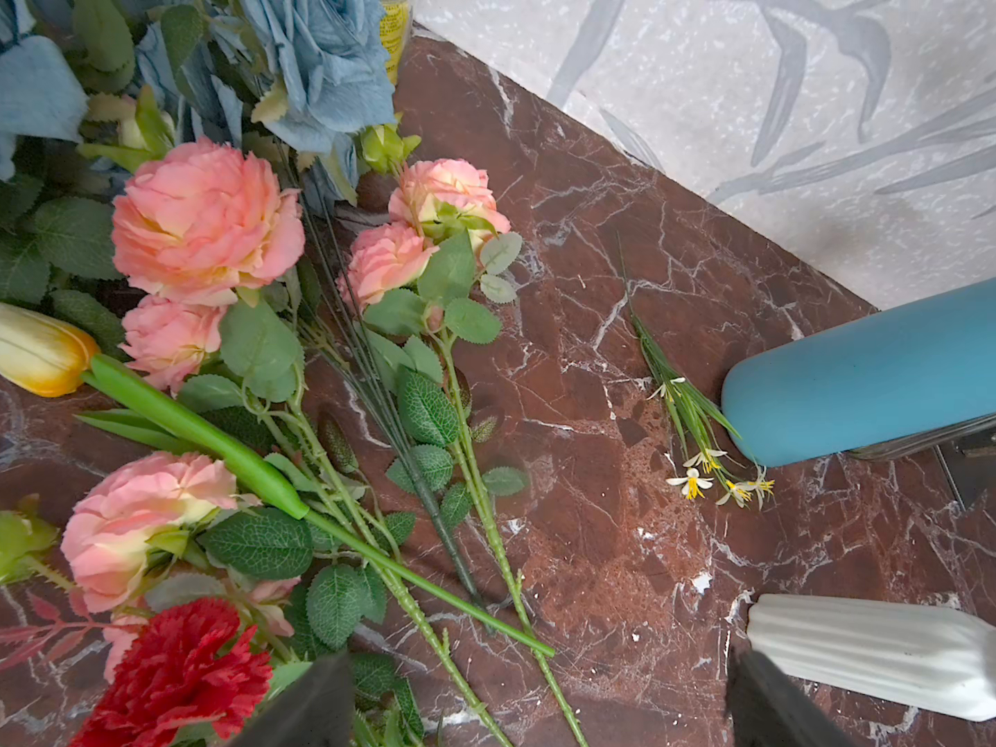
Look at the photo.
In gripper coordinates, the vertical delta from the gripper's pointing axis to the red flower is 65 mm down.
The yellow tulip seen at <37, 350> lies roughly 260 mm from the fingertips.
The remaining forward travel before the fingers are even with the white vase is 127 mm.
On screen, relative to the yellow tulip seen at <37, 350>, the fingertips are lower.
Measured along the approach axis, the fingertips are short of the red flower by 43 mm.
